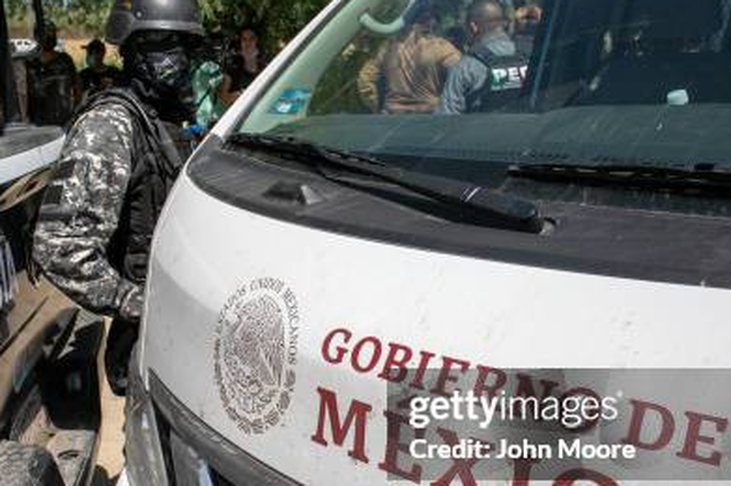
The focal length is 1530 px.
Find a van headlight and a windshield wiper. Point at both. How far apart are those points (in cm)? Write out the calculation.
Van headlight: pixel (148, 458), depth ~ 293.7 cm
Windshield wiper: pixel (404, 178), depth ~ 270.2 cm
Difference across the image ~ 70.5 cm
Depth difference = 293.7 - 270.2 = 23.5 cm
Distance = sqrt(difference across the image**2 + depth difference**2) = sqrt(70.5**2 + 23.5**2) = 74.3 cm
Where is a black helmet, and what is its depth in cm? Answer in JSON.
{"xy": [154, 10], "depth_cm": 409.4}
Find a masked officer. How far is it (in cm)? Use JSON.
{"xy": [124, 163], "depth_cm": 391.2}
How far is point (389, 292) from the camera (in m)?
2.45
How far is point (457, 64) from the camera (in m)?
3.13
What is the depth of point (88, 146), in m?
3.88
